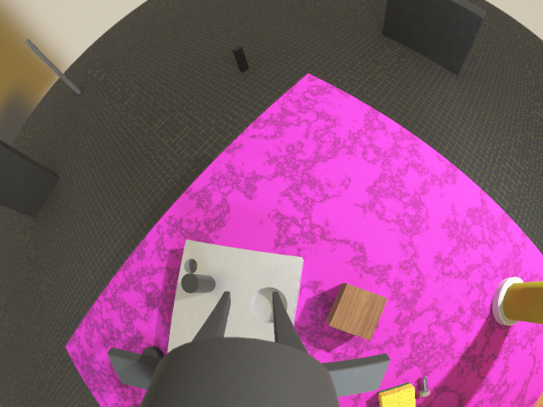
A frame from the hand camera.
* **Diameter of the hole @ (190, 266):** 0.024 meters
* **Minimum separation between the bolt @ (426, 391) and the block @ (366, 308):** 0.141 meters
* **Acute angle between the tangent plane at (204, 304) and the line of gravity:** 90°
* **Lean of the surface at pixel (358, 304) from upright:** 90°
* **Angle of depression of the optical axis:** 69°
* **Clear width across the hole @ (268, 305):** 0.052 meters
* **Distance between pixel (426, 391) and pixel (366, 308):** 0.208 meters
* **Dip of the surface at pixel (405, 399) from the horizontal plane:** 0°
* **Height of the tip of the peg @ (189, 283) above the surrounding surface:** 0.056 meters
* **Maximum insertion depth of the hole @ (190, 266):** 0.029 meters
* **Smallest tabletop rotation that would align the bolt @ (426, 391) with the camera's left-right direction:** 86°
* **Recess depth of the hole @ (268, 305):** 0.026 meters
